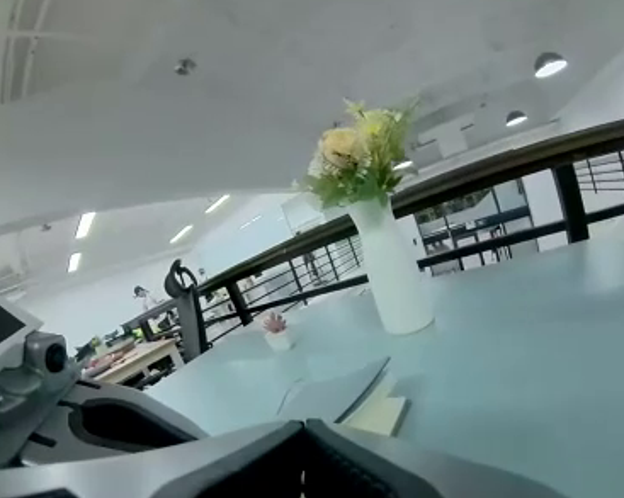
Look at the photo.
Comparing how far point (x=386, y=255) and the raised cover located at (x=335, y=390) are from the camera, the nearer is the raised cover located at (x=335, y=390).
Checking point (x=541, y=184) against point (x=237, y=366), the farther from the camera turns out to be point (x=541, y=184).
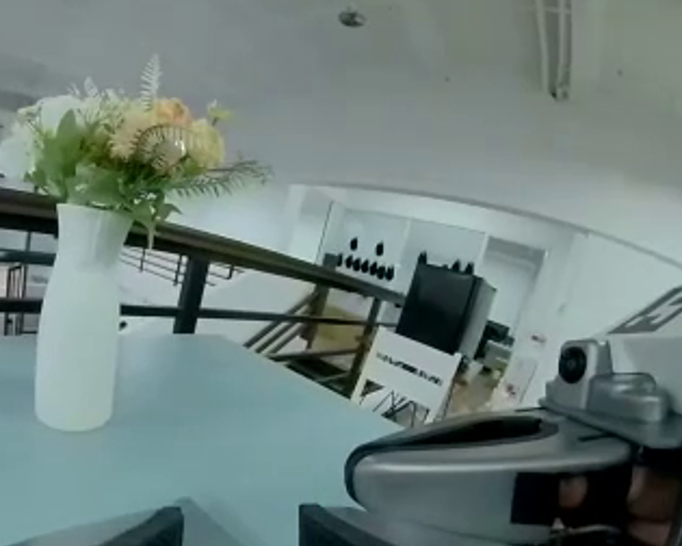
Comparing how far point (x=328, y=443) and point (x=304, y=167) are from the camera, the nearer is point (x=328, y=443).
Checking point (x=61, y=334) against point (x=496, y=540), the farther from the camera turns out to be point (x=61, y=334).
